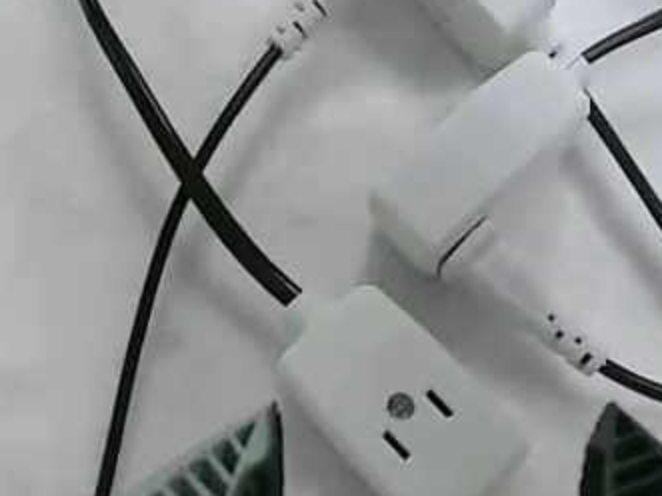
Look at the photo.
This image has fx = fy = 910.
Operator: Camera-to-point at (441, 319) range? [cm] A rough figure will do. Answer in a sentence.
Robot: The point at (441, 319) appears at a camera distance of 20 cm.
Operator: What's the distance to the point at (423, 221) from the camera position? [cm] A rough figure will do. Answer in a sentence.
Robot: From the viewpoint of this photo, the point at (423, 221) is 19 cm away.
Operator: What is the distance between the camera and the white outlet socket seen at (401, 407)? [cm] A rough figure will do. Answer in a sentence.
Robot: The camera is separated from the white outlet socket seen at (401, 407) by 18 cm.
Operator: the depth at the point at (153, 201)? [cm] A rough figure will do. Answer in a sentence.
Robot: The scene depth at the point at (153, 201) is 21 cm.
Operator: Does the gap between the lens and the loose white plug seen at (485, 161) exceed 35 cm?
Robot: No.
Operator: Quick one: depth of the point at (409, 211)? [cm] A rough figure will do. Answer in a sentence.
Robot: Measured from the camera, the point at (409, 211) is 19 cm away.
Operator: how far away is the point at (333, 175) from the camera in this shot
[cm] A rough figure will do. Answer in a sentence.
Robot: Relative to the camera, the point at (333, 175) sits at a depth of 21 cm.
